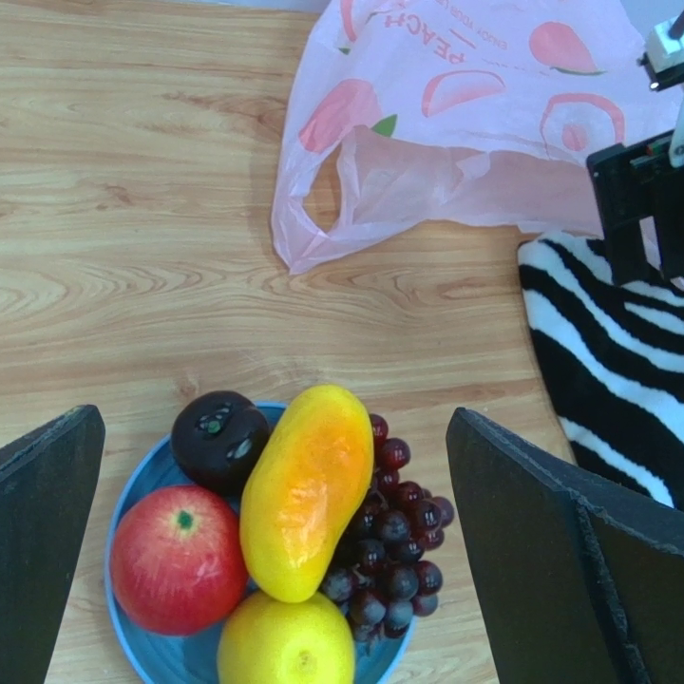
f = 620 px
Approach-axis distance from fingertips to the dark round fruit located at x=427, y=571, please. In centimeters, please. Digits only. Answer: 5.1
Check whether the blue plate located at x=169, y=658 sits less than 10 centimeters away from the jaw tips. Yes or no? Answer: no
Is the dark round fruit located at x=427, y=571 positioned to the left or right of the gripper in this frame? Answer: right
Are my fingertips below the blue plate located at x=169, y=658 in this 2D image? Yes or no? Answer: no
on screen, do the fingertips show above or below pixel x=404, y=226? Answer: below
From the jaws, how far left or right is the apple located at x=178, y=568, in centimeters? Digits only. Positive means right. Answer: -5.1
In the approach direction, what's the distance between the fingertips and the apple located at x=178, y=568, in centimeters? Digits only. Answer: 3.5
